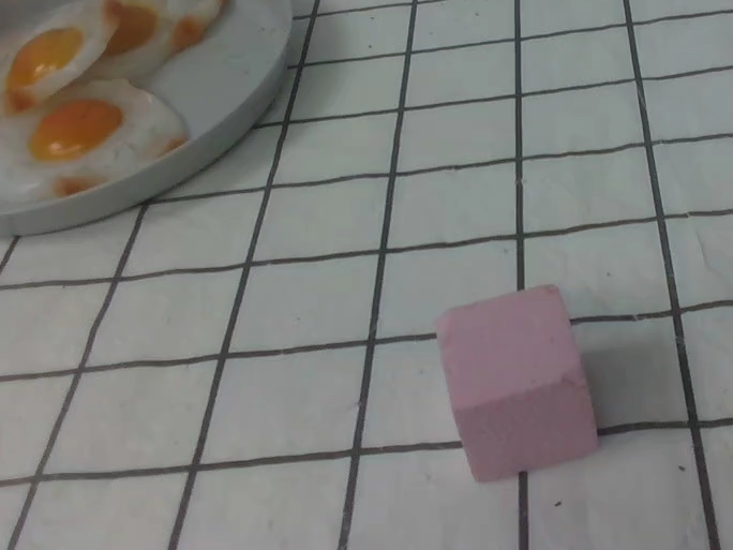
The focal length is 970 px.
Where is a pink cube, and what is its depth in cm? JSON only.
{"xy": [518, 380], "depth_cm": 24.4}
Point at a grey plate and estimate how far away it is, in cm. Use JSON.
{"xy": [254, 92], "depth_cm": 37.9}
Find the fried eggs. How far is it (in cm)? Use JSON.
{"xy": [72, 128], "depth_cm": 40.0}
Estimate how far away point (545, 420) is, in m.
0.251
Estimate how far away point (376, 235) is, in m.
0.341
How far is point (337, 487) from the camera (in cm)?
27.1
